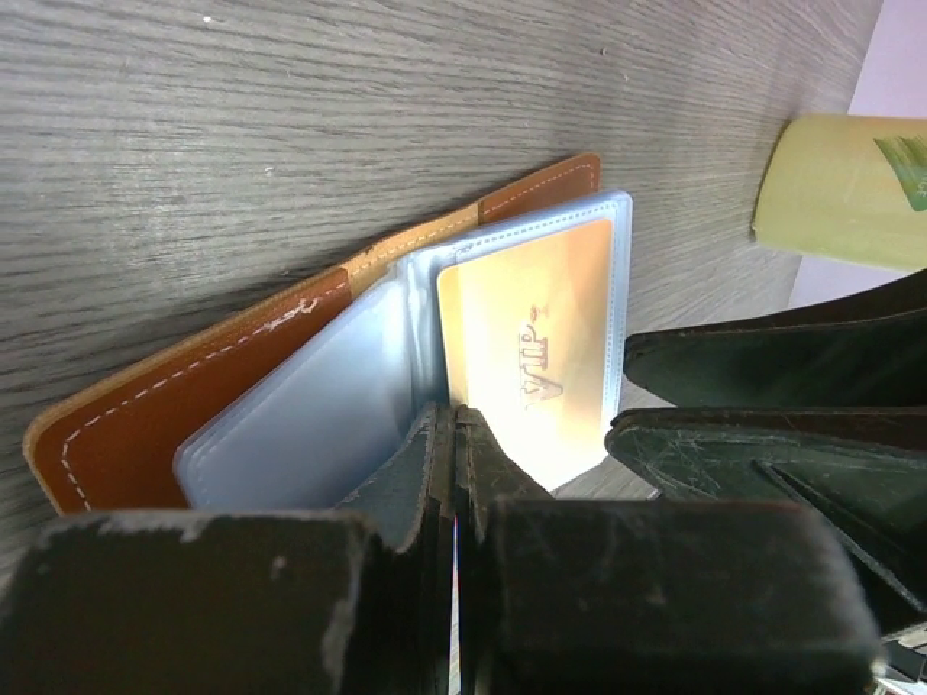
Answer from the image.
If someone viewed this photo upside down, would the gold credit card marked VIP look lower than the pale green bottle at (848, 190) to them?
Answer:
No
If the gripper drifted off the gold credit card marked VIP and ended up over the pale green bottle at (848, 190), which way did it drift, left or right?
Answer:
Right
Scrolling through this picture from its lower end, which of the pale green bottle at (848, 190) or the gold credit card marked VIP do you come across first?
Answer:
The gold credit card marked VIP
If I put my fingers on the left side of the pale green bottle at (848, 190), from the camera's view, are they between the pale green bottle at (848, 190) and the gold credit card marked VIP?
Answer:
Yes
